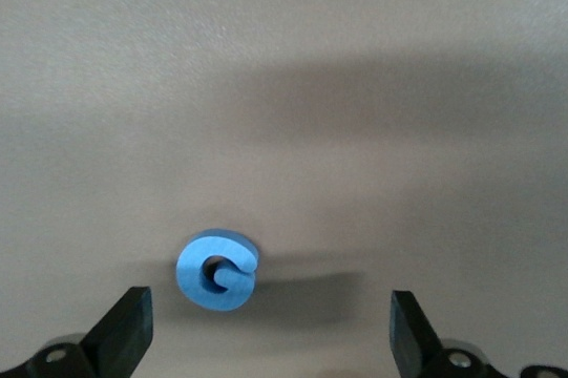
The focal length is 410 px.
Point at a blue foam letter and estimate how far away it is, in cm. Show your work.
Position in the image: (229, 288)
Edge pixels: (210, 309), (222, 229)
Size in the image = √((222 - 210)² + (309 - 229)²) = 81 px
Real size ≈ 3.3 cm
Distance = focal length × real size / size in the image = 410 × 3.3 / 81 = 16.7 cm
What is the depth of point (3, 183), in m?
0.159
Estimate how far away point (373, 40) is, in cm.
14.7
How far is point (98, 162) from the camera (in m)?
0.157
